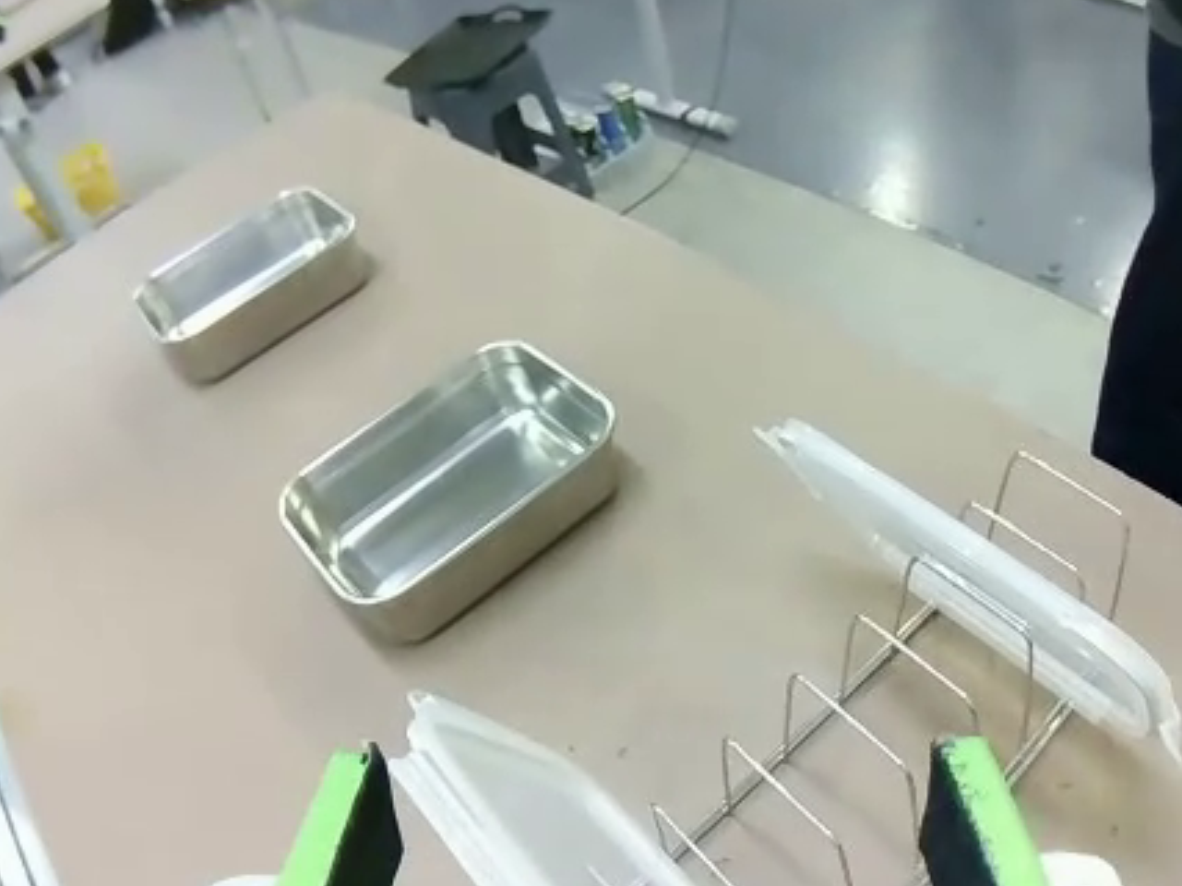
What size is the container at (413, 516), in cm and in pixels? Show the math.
Real size: about 19.4 cm
Opposite edges: (328, 581), (591, 388)
Size in pixels = sqrt((591 - 328)^2 + (581 - 388)^2) = 326 px
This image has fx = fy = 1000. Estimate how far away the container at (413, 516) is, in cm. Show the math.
Distance from the camera = focal length * real size / size in pixels = 1000 * 19.4 / 326 = 59.5 cm
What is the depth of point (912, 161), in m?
2.335
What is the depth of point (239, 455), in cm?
69.4
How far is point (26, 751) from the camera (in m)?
0.550
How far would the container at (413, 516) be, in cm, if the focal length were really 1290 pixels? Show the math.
Distance from the camera = focal length * real size / size in pixels = 1290 * 19.4 / 326 = 76.8 cm
